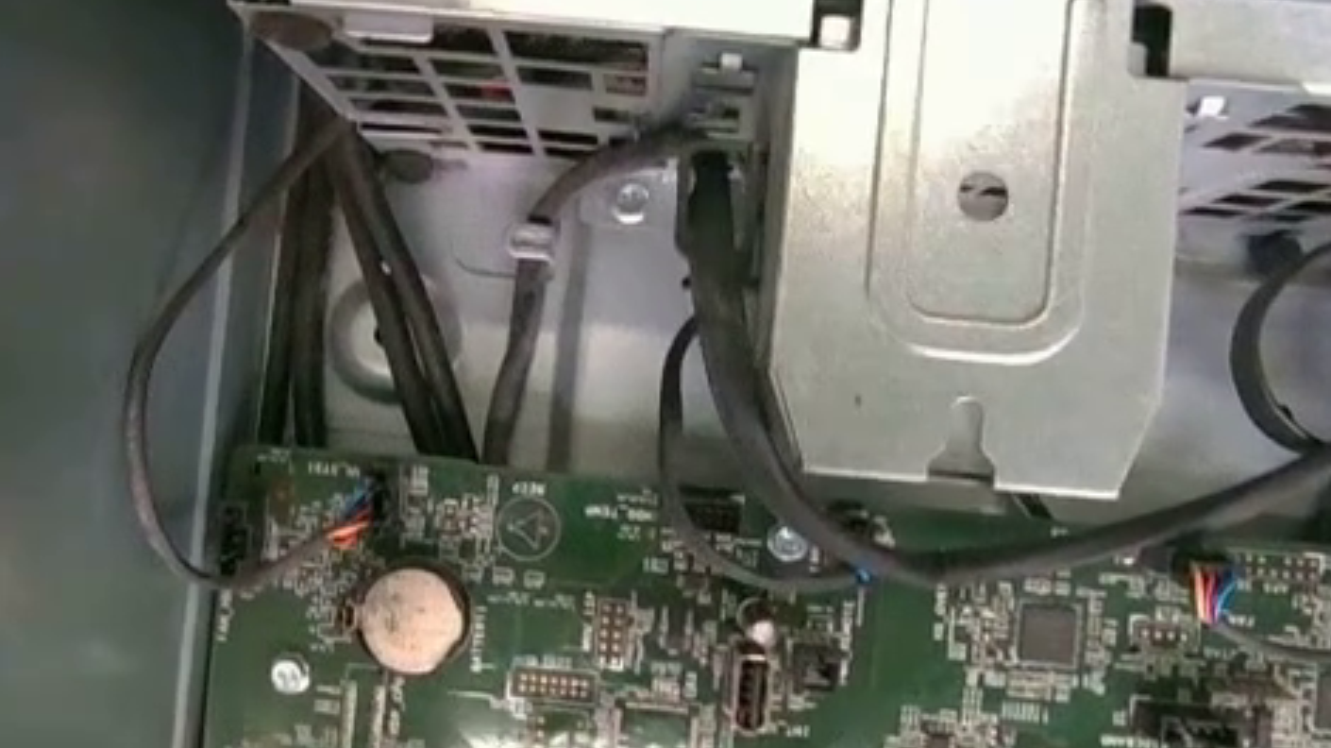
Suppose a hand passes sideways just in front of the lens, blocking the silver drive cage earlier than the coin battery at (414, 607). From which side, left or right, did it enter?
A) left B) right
B) right
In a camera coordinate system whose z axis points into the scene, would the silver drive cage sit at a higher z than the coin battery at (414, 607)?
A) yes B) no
B) no
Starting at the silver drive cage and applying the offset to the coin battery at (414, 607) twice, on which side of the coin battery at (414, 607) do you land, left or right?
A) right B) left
B) left
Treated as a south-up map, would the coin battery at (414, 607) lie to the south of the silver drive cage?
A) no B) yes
A) no
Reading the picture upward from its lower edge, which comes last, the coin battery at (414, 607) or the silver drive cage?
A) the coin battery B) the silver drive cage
B) the silver drive cage
